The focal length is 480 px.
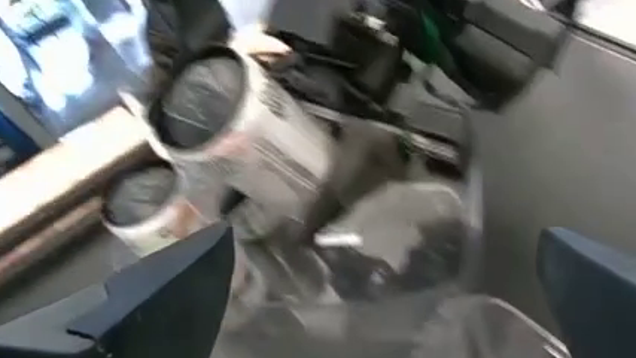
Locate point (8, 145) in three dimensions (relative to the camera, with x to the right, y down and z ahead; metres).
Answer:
(-1.105, -0.121, 1.769)

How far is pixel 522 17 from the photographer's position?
290 mm

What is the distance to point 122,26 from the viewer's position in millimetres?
2181

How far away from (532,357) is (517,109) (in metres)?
0.248

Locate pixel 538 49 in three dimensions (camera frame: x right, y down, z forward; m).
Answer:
(0.137, -0.080, 0.289)

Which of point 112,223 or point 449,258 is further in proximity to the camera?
point 449,258

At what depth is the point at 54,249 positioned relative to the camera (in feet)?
1.726

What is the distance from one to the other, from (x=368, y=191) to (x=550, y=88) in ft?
0.997

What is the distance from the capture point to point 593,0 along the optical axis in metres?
1.653

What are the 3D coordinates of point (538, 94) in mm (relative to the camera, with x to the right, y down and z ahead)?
(227, -87, 481)

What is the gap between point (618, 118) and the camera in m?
0.437

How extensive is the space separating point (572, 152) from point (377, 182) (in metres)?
0.244

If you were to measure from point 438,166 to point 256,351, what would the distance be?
0.730 feet

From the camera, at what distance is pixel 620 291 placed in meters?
0.077

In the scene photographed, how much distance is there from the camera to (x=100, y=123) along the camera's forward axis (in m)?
0.645

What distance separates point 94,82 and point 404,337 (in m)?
1.916

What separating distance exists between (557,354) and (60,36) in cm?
250.2

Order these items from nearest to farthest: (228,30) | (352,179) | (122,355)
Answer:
(122,355), (352,179), (228,30)

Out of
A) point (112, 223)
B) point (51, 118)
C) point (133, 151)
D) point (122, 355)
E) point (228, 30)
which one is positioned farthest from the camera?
point (51, 118)

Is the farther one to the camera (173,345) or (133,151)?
(133,151)

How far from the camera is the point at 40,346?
0.188 feet

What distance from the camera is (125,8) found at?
226.8 centimetres

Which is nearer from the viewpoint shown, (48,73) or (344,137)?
(344,137)
